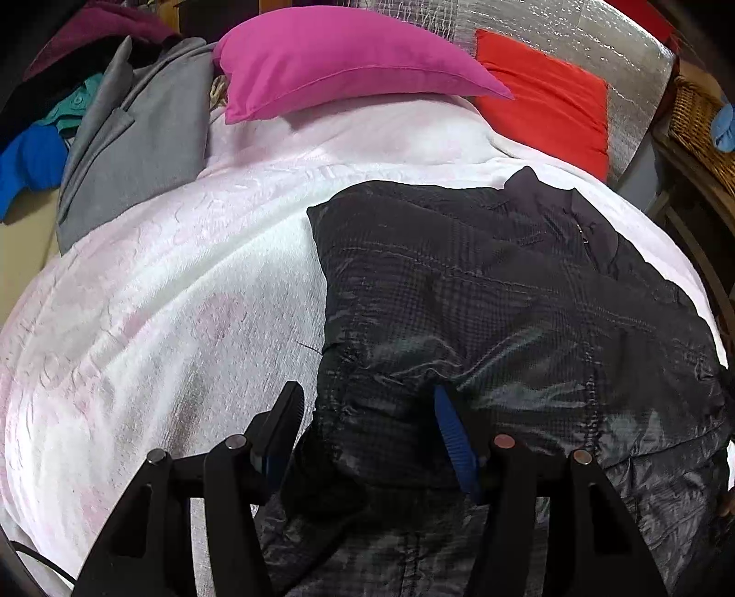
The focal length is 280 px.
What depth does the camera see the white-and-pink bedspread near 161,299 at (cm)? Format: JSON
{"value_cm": 17.3}

